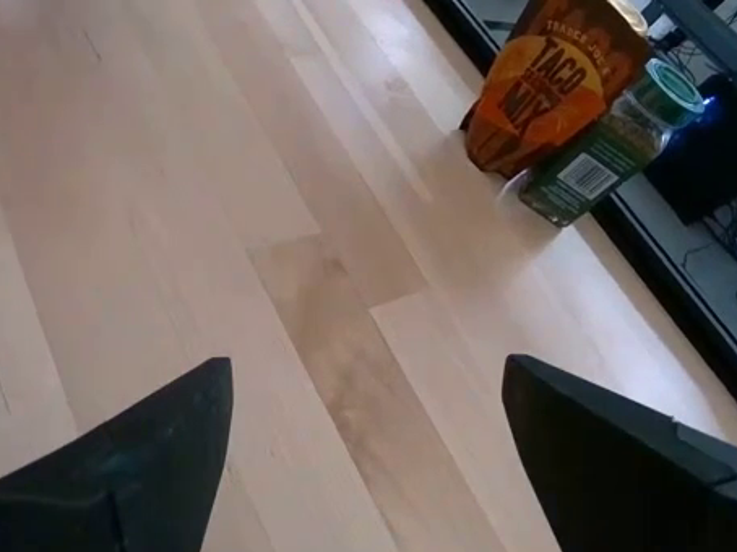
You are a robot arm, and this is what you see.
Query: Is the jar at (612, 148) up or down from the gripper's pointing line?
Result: It's up in the gripper's frame.
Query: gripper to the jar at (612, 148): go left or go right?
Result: From what I can see, right.
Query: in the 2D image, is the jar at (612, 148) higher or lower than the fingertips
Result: The jar at (612, 148) is higher in the 2D image.
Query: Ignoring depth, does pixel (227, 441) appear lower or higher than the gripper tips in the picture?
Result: Pixel (227, 441) is lower in the picture.
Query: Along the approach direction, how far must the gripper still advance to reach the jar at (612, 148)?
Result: Roughly 23.7 centimetres.
